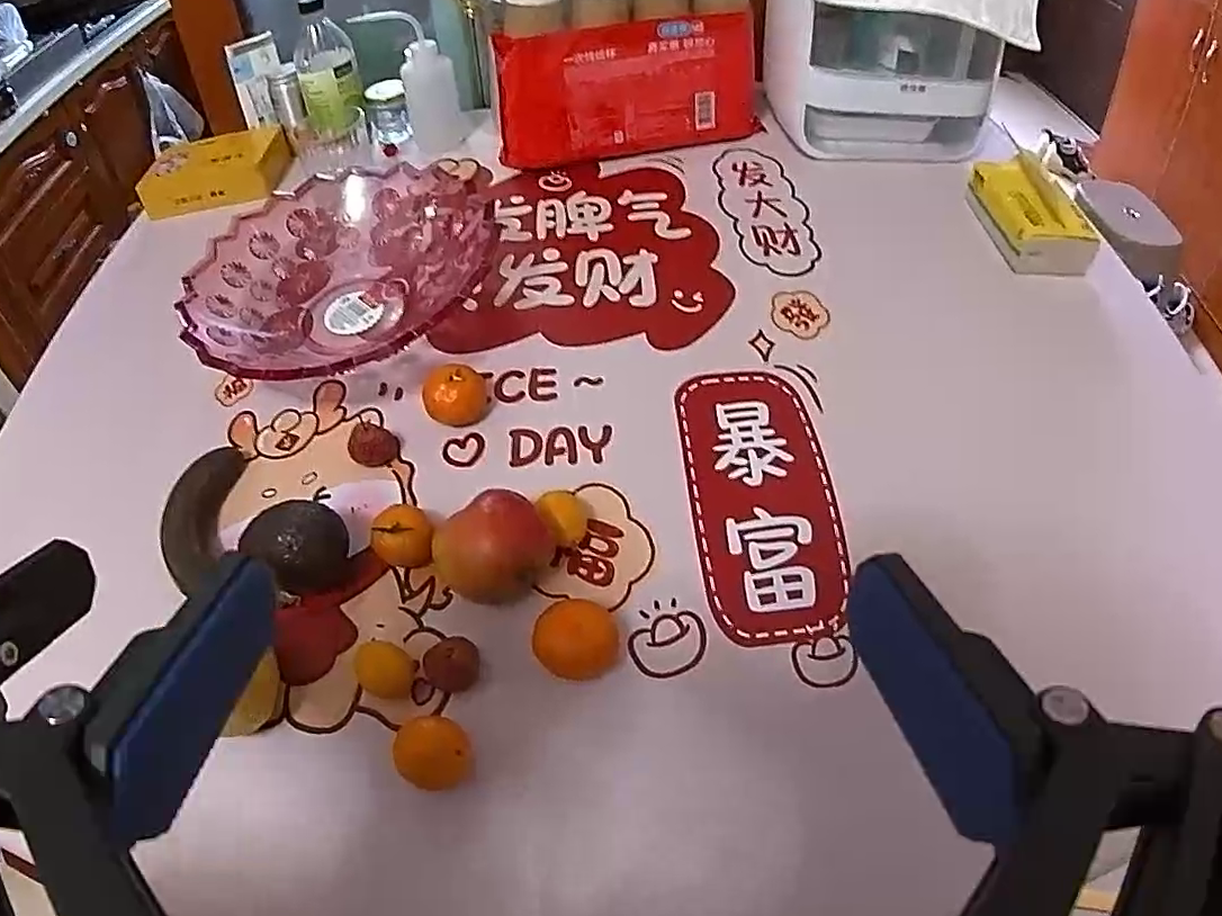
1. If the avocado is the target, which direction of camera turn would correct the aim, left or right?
Left.
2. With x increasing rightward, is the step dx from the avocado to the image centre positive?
Yes.
